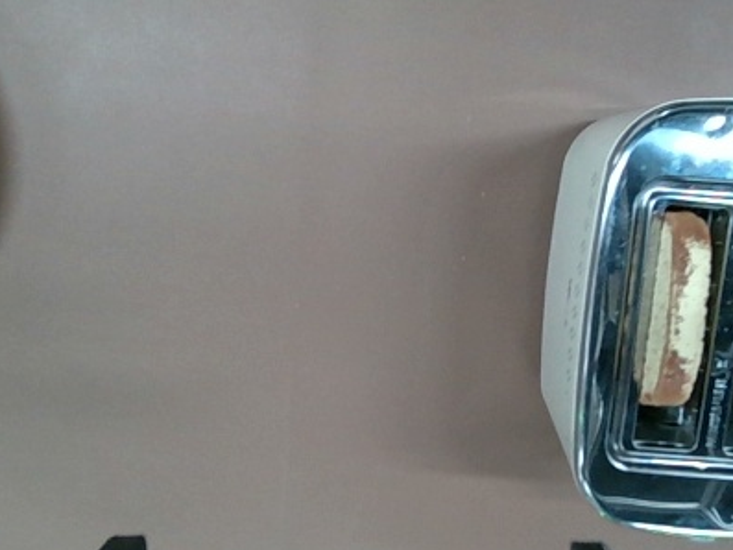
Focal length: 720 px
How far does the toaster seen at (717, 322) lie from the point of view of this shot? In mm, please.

379 millimeters

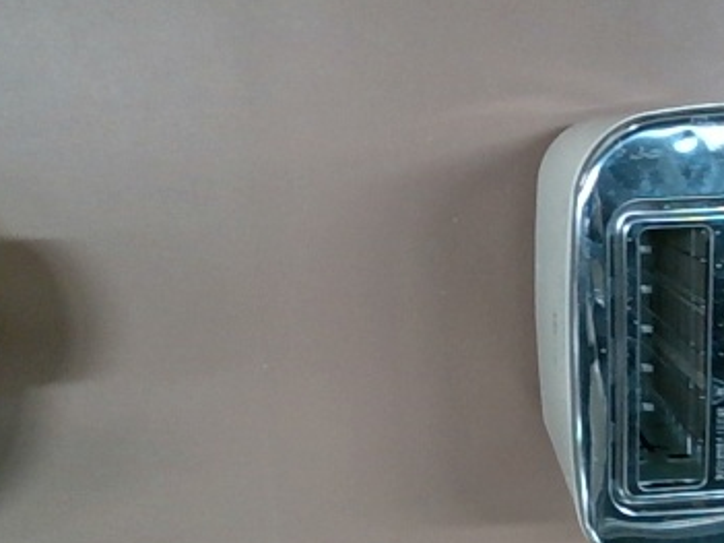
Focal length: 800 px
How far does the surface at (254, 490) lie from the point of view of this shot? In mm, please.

612 millimeters

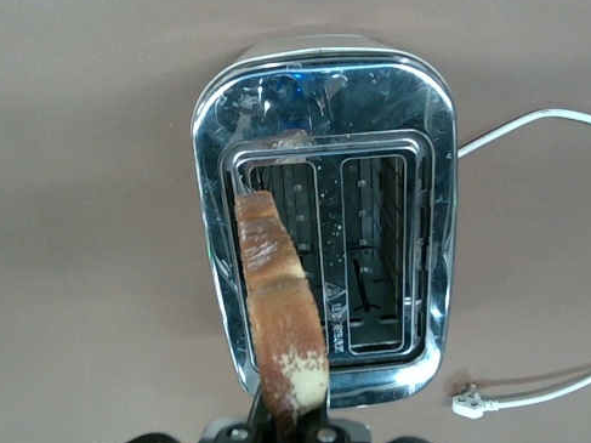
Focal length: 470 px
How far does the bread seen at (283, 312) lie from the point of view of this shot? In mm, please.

136 millimeters

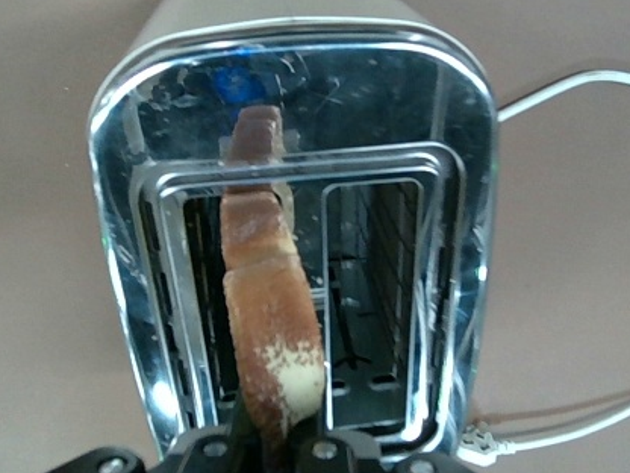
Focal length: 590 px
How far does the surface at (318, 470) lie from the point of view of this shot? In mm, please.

114 millimeters

